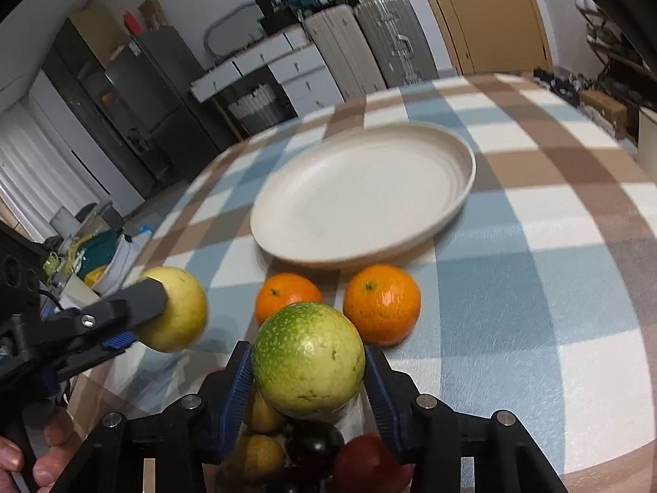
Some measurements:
Q1. If this photo were flipped left-to-right, would the green fruit at (308, 358) appear to the left or right of the large yellow fruit at (174, 330)?
A1. left

Q2. To pass between the large yellow fruit at (174, 330) and the red fruit at (368, 475) without going around either, which side of the red fruit at (368, 475) should the fingers skim past, right or left?
A2. left

Q3. Consider two claims. First: the large yellow fruit at (174, 330) is farther from the lens than the red fruit at (368, 475). Second: the red fruit at (368, 475) is farther from the lens than the large yellow fruit at (174, 330). Which one is correct, the first claim or the second claim?
A3. the first claim

Q4. To make 'the large yellow fruit at (174, 330) is ___ the camera than the red fruit at (368, 475)' false, which would you put in the blank, farther from or closer to?
A4. closer to

